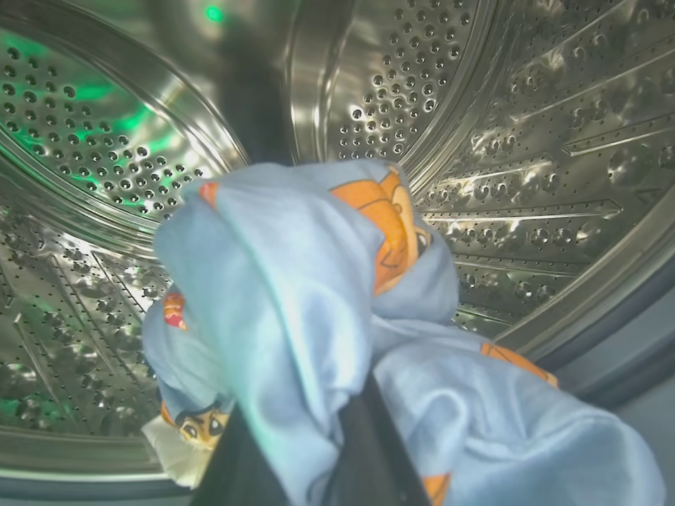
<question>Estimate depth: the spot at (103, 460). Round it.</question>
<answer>I'd say 15 cm.</answer>
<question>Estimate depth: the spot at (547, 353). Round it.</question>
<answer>I'd say 13 cm.</answer>
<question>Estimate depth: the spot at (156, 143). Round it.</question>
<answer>I'd say 32 cm.</answer>
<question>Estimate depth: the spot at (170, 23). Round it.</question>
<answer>I'd say 27 cm.</answer>
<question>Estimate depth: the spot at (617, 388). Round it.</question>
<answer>I'd say 11 cm.</answer>
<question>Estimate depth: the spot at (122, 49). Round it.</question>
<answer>I'd say 28 cm.</answer>
